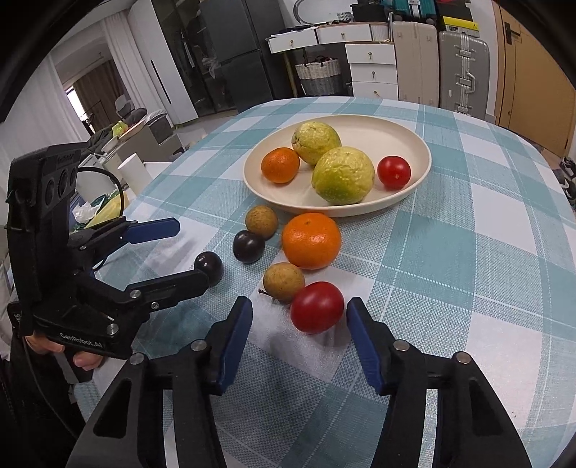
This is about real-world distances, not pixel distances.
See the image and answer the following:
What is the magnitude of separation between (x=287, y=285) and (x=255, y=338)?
0.042 m

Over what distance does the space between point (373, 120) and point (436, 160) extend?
0.098 meters

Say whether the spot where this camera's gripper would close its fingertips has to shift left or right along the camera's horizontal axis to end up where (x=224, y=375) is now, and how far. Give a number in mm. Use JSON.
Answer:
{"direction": "left", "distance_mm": 27}

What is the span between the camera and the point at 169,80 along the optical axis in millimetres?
1896

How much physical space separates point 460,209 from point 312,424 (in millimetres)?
203

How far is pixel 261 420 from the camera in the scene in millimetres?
100

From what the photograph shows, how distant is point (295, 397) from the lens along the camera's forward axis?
0.106m

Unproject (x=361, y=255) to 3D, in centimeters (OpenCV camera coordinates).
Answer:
(4.6, 0.5, 15.5)

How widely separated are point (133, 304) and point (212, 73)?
2.678 metres

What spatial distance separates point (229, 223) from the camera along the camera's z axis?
0.690ft

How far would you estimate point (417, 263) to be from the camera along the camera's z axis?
140mm

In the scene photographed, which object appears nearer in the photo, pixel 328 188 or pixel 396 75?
pixel 328 188

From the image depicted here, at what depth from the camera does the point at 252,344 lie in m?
0.132

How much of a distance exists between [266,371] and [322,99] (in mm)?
511

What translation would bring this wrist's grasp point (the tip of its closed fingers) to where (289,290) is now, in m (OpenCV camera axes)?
(-0.006, -0.012, 0.003)

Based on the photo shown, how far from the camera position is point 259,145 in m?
0.248

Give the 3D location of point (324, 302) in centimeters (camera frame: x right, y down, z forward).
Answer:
(1.4, 2.8, 11.2)

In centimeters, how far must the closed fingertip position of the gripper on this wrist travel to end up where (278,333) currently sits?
2.3

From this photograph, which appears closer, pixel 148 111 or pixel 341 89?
pixel 341 89

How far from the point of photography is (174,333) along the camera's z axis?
147 millimetres

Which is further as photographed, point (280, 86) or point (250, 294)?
point (280, 86)

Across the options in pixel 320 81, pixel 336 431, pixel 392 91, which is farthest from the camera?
pixel 320 81

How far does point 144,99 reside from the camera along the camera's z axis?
205.3 cm

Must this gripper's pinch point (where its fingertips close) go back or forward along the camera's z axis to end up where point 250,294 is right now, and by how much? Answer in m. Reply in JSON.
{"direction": "forward", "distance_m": 0.027}

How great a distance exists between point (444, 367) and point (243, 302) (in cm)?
9.9

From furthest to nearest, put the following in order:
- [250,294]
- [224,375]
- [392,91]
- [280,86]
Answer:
[280,86] → [392,91] → [250,294] → [224,375]

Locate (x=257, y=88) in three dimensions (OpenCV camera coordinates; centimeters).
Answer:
(-38.1, -148.9, 162.8)
